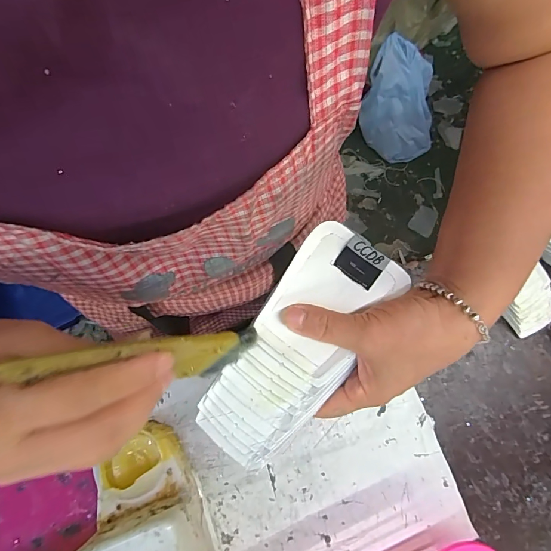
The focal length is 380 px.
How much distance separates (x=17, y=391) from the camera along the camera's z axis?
0.161 m

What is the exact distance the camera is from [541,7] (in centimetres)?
21.0

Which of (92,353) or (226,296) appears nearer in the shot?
(92,353)

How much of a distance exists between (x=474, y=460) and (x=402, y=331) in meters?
0.371

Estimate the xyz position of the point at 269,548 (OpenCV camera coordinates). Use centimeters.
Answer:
(-0.6, 31.7, 43.1)

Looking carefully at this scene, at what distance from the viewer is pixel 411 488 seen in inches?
17.57

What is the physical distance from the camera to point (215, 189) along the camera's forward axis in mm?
211

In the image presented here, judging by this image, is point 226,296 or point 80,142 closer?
point 80,142

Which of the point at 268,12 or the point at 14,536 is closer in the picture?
the point at 268,12

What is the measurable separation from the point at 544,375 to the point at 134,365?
55.8 centimetres

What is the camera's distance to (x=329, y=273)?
0.282m

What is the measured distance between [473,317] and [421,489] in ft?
1.075

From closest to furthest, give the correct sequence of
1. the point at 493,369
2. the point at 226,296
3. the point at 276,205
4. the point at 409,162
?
the point at 276,205, the point at 226,296, the point at 493,369, the point at 409,162

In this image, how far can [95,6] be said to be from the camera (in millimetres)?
145

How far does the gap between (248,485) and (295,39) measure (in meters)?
0.458

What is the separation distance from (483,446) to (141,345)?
487 mm

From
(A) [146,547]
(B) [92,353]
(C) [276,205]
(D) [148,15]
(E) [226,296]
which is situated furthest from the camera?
(E) [226,296]

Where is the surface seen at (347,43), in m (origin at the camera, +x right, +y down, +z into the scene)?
(0.035, -0.110, 0.180)

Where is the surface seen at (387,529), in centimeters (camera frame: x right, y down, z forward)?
(13.3, 29.9, 43.4)

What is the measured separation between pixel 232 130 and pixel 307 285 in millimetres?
126

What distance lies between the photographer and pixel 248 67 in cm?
17.7

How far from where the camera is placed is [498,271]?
22.9cm

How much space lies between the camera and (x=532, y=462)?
1.560ft
